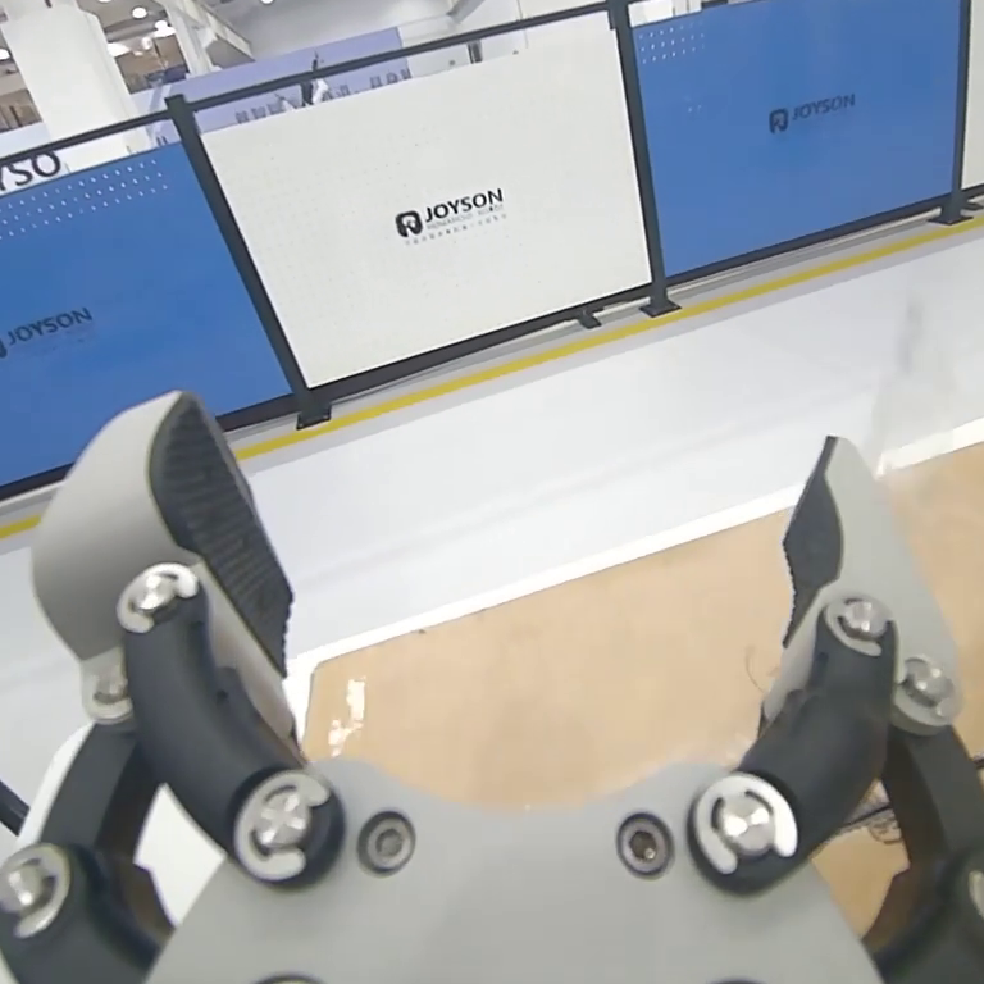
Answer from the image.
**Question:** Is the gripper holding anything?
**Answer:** No, there is nothing between its fingers.

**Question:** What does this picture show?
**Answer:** An open two-fingered robot gripper is in front of a tan surface, with a white floor and blue and white partition panels beyond it.

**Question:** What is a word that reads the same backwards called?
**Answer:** It is called a palindrome.

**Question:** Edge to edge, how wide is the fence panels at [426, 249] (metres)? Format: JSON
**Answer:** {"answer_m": 0.98}

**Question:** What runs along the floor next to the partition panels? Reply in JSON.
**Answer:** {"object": "yellow line", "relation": "next to", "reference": "partition panels"}

